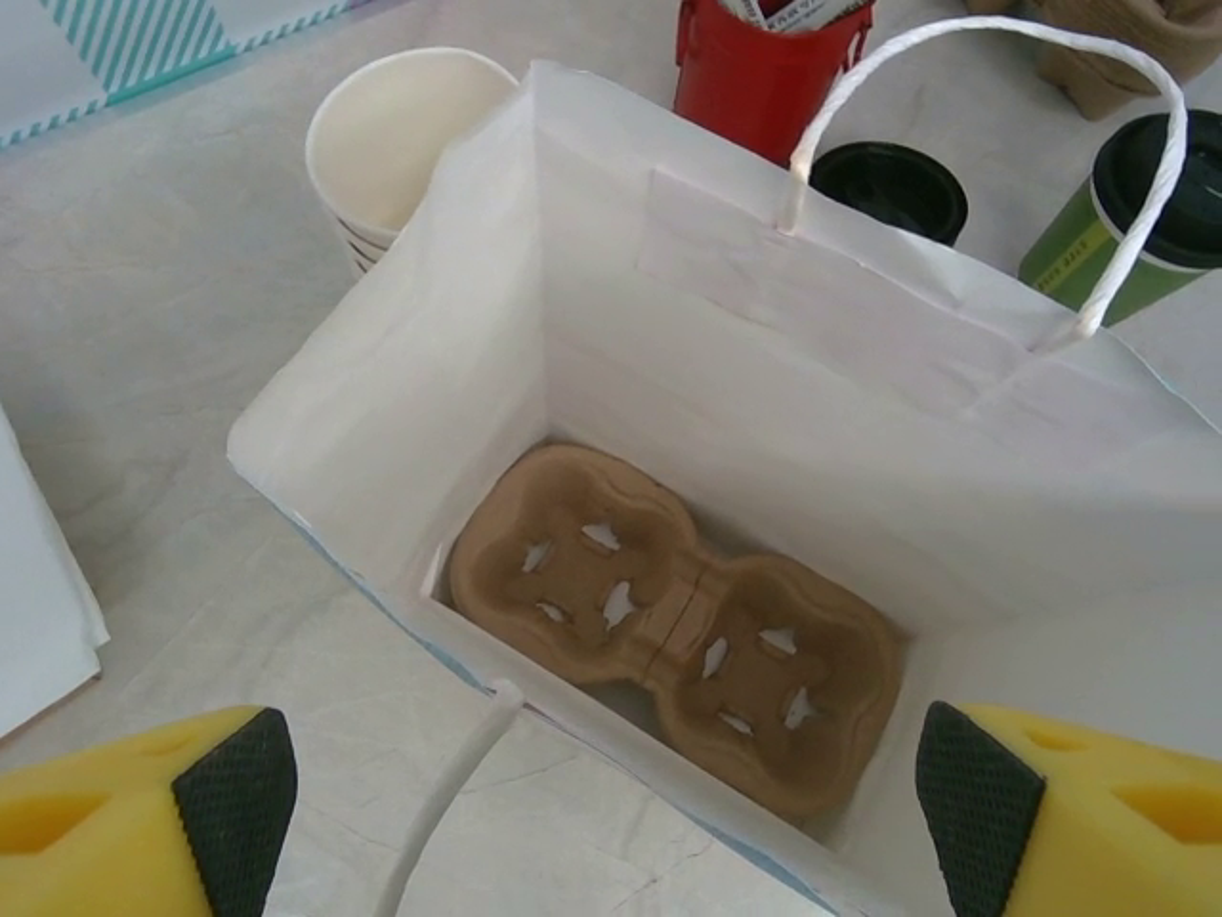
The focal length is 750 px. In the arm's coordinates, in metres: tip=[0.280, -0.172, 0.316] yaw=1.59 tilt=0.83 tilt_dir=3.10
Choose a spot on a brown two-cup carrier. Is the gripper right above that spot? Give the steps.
Brown two-cup carrier: pixel (673, 621)
Where the gripper would land: (563, 754)
Error right in the image: about 0.050 m
Error up in the image: about 0.058 m
Image right, in the arm's axes = (cos(yaw), sin(yaw)) = (cos(1.59), sin(1.59)) = (-0.019, 1.000)
Image up, in the arm's axes = (-sin(yaw), cos(yaw)) = (-1.000, -0.019)
Move = error right * image right + error up * image up = 0.050 * (-0.019, 1.000) + 0.058 * (-1.000, -0.019) = (-0.059, 0.049) m
Target = tip + move = (0.280, -0.172) + (-0.059, 0.049) = (0.221, -0.123) m
Distance to move = sqrt((-0.059)^2 + 0.049^2) = 0.077 m
Lined up (within 0.02 m)? 0.077 >= 0.02, so no
